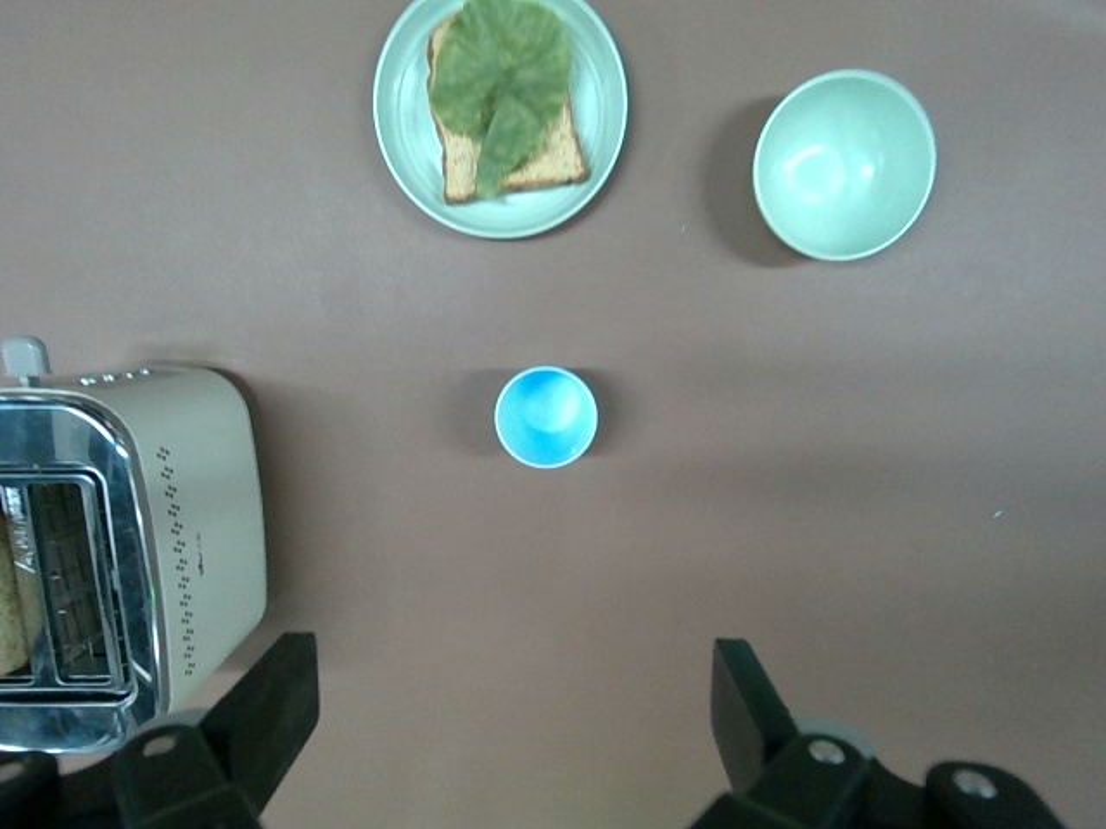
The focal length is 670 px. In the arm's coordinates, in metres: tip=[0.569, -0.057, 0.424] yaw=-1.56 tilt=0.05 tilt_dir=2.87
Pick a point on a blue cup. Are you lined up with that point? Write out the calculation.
Blue cup: at (546, 413)
Going straight down, the gripper lands at: (554, 426)
Gap right in the image ≈ -0.006 m
Gap up in the image ≈ 0.011 m
Image right, in the arm's axes = (cos(yaw), sin(yaw)) = (cos(-1.56), sin(-1.56)) = (0.011, -1.000)
Image up, in the arm's axes = (-sin(yaw), cos(yaw)) = (1.000, 0.011)
Move = gap right × image right + gap up × image up = -0.006 × (0.011, -1.000) + 0.011 × (1.000, 0.011) = (0.011, 0.006) m
Goal = tip + move = (0.569, -0.057) + (0.011, 0.006) = (0.580, -0.051) m
Distance to move = √(0.011² + 0.006²) = 0.013 m
Lined up (within 0.02 m)? 0.013 < 0.02, so yes
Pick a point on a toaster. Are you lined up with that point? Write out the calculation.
Toaster: at (132, 534)
Going straight down, the gripper lands at: (554, 426)
Gap right in the image ≈ -0.265 m
Gap up in the image ≈ -0.041 m
Image right, in the arm's axes = (cos(yaw), sin(yaw)) = (cos(-1.56), sin(-1.56)) = (0.011, -1.000)
Image up, in the arm's axes = (-sin(yaw), cos(yaw)) = (1.000, 0.011)
Move = gap right × image right + gap up × image up = -0.265 × (0.011, -1.000) + (-0.041) × (1.000, 0.011) = (-0.044, 0.265) m
Goal = tip + move = (0.569, -0.057) + (-0.044, 0.265) = (0.525, 0.208) m
Distance to move = √((-0.044)² + 0.265²) = 0.269 m
Lined up (within 0.02 m)? 0.269 ≥ 0.02, so no
